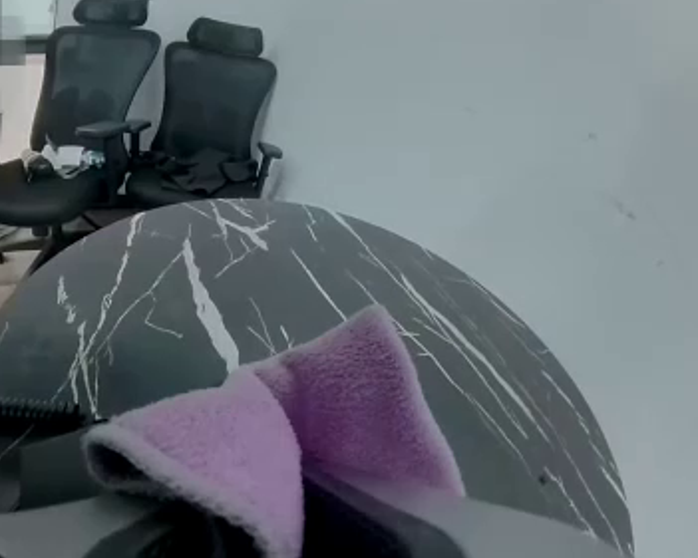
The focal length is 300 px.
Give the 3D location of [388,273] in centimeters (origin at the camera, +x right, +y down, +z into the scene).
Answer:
(6.0, -0.9, 46.5)

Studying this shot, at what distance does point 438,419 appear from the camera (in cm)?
27.2

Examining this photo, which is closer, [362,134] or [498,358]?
[498,358]

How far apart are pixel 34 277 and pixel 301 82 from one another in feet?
4.162

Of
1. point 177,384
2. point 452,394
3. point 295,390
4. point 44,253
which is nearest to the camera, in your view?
point 295,390

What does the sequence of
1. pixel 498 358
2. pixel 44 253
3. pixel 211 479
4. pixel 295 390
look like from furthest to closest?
pixel 44 253, pixel 498 358, pixel 295 390, pixel 211 479

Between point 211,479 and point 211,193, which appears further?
point 211,193

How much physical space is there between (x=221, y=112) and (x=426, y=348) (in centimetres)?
135.0

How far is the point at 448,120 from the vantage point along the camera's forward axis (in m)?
0.702

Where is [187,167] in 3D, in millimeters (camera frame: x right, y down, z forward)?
(-620, -467, 1067)

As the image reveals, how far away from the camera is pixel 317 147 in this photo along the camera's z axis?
3.585 ft

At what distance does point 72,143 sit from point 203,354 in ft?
4.155

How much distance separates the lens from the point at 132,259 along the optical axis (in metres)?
0.258

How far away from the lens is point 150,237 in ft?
0.974

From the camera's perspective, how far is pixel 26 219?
0.563m

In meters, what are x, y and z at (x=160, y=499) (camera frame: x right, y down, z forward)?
(-0.047, 0.058, 0.055)

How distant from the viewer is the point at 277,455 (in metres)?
0.079

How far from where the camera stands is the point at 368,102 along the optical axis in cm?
89.0

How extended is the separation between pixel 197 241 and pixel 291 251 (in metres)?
0.123

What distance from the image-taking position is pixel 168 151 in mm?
1149

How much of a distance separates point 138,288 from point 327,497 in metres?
0.251

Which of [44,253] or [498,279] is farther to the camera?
[44,253]

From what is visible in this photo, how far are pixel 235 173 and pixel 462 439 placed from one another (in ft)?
3.998
